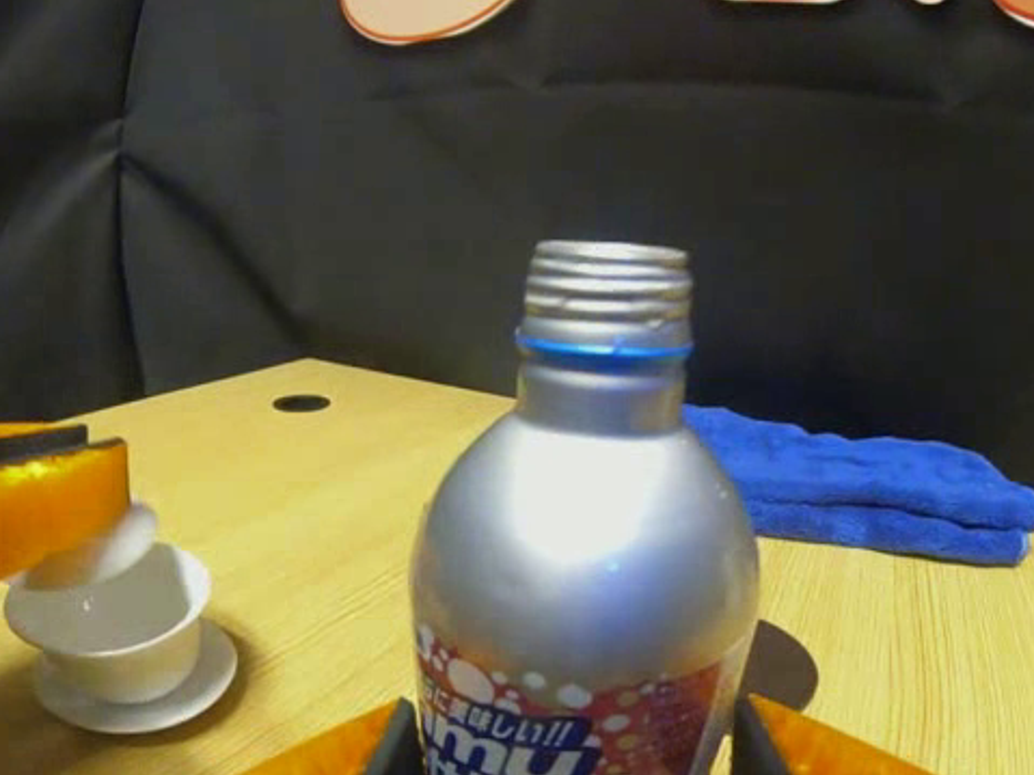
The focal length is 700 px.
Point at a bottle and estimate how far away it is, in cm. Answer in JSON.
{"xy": [586, 564], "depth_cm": 9.7}
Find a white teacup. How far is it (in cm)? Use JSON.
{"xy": [96, 661], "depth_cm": 19.0}
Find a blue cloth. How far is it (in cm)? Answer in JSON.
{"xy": [892, 495], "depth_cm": 40.1}
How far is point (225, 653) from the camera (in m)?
0.246
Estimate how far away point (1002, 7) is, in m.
0.310
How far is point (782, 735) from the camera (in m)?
0.124
